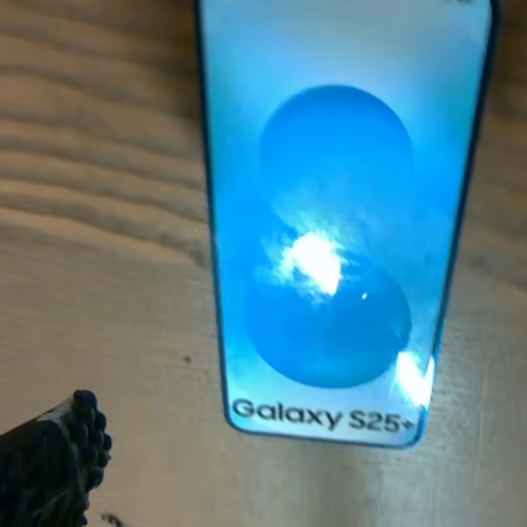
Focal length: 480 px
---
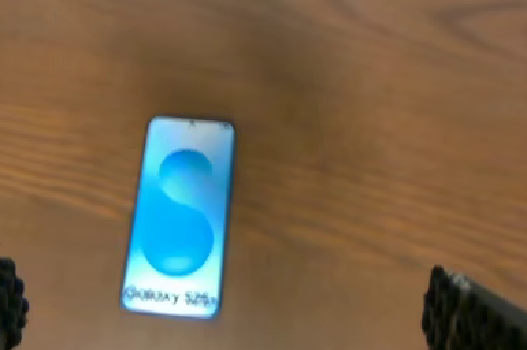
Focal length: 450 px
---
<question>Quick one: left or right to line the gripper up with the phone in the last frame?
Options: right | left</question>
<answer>left</answer>
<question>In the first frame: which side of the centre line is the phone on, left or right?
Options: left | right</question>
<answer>right</answer>
